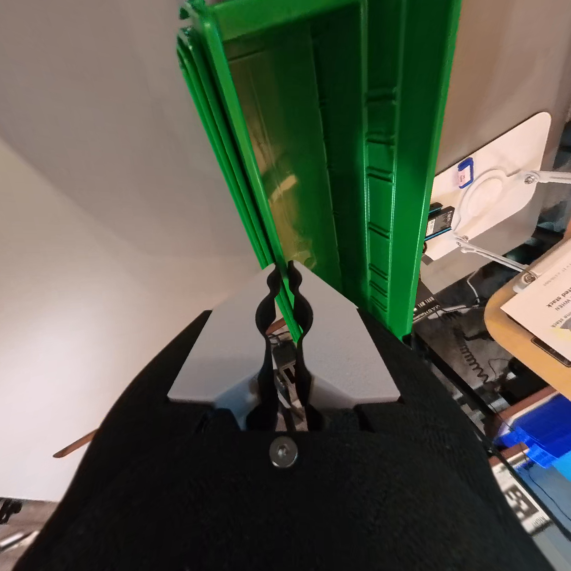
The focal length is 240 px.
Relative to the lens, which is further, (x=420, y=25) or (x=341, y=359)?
(x=420, y=25)

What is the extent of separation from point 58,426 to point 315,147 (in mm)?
600

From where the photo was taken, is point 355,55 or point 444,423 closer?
point 444,423

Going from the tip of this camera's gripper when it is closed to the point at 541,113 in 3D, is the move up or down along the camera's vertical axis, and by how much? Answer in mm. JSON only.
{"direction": "up", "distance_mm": 237}

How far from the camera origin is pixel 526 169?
1.312ft

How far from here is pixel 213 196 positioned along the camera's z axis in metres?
0.288

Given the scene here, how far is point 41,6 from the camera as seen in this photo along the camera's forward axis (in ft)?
0.590

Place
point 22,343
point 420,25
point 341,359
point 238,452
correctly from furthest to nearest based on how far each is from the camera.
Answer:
point 22,343
point 420,25
point 341,359
point 238,452

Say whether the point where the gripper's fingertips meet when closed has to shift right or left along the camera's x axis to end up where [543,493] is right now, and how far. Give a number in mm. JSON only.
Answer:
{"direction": "right", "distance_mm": 2568}

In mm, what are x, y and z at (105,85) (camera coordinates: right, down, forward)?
(-159, -177, 212)

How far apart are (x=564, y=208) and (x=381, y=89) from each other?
7.321 ft

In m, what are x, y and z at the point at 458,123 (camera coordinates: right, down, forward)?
(0.235, -0.220, 0.326)

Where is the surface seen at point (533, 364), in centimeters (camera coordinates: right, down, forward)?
(28.9, 9.2, 27.9)

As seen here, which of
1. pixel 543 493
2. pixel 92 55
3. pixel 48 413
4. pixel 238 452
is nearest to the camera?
pixel 238 452

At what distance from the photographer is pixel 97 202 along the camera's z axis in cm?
25.7

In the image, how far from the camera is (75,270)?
0.288m

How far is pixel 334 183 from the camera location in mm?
208

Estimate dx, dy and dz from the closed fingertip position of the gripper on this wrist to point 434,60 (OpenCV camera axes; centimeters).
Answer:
(7.1, -9.3, -4.0)

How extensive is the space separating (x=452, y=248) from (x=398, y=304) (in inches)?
12.76

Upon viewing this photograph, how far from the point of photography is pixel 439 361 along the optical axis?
1.734 metres

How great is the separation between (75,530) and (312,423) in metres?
0.272

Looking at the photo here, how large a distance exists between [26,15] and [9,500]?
8.320ft

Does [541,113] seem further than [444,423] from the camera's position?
Yes

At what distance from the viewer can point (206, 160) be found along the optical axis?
0.265 meters

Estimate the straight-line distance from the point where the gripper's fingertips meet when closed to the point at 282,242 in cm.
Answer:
8.1

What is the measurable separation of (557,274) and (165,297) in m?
0.492

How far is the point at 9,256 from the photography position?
0.261 metres
